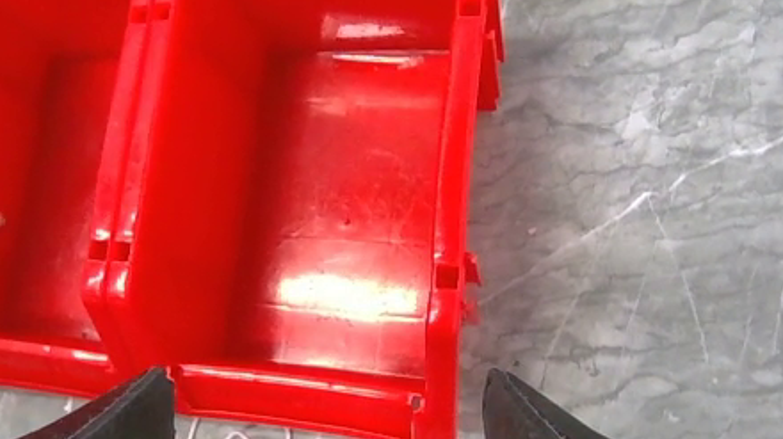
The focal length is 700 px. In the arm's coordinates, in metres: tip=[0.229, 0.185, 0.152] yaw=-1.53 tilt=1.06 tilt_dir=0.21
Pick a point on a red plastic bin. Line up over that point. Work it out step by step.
Red plastic bin: pixel (280, 258)
Going straight down, the gripper lands at: (419, 397)
Gap right in the image ≈ -0.071 m
Gap up in the image ≈ 0.062 m
Image right, in the arm's axes = (cos(yaw), sin(yaw)) = (cos(-1.53), sin(-1.53)) = (0.041, -0.999)
Image up, in the arm's axes = (-sin(yaw), cos(yaw)) = (0.999, 0.041)
Move = gap right × image right + gap up × image up = -0.071 × (0.041, -0.999) + 0.062 × (0.999, 0.041) = (0.059, 0.073) m
New position = tip + move = (0.229, 0.185) + (0.059, 0.073) = (0.288, 0.258) m
Distance to move = √(0.059² + 0.073²) = 0.094 m
Lined up already (within 0.02 m)? 0.094 ≥ 0.02, so no
